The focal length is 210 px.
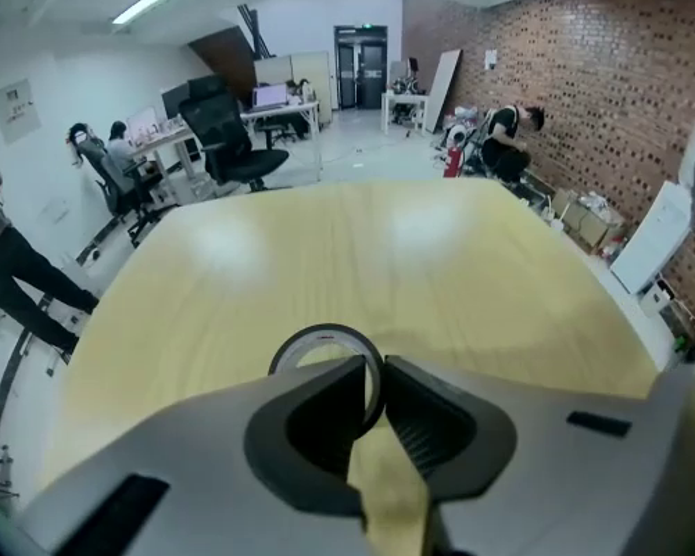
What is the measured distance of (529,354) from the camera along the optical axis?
149 millimetres

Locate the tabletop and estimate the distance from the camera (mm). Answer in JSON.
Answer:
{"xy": [339, 241], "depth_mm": 274}

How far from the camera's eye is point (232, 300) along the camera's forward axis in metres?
0.225

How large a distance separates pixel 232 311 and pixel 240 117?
6.735 feet

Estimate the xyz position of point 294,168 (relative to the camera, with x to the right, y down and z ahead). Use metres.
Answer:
(-0.714, -1.407, 2.495)

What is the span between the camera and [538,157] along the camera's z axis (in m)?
1.720

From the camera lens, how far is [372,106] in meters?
5.581

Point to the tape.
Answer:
(321, 334)

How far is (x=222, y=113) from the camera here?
130.6cm

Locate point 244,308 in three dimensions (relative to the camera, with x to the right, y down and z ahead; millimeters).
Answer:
(-109, 34, 216)

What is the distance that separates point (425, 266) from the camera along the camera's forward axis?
0.761ft

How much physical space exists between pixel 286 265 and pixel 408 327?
158 millimetres

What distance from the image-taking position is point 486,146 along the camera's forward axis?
5.511 feet

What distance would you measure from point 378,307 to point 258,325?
0.118 meters

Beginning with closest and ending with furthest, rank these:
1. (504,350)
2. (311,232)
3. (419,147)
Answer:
(504,350) → (311,232) → (419,147)

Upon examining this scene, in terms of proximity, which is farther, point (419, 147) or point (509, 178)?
point (419, 147)

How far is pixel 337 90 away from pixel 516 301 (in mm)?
7834

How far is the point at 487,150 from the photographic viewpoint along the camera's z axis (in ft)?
5.603

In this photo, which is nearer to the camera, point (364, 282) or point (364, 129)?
point (364, 282)
